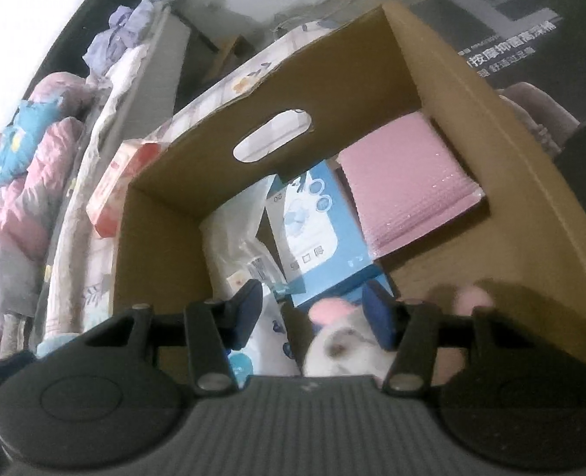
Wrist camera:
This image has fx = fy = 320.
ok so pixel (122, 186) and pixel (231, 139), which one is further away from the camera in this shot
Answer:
pixel (122, 186)
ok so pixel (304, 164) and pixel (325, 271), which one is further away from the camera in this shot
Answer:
pixel (304, 164)
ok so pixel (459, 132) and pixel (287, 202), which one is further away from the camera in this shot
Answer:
pixel (287, 202)
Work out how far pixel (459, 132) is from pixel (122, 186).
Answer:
20.5 in
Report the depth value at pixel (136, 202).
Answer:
11.4 in
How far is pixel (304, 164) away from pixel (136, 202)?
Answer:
6.6 in
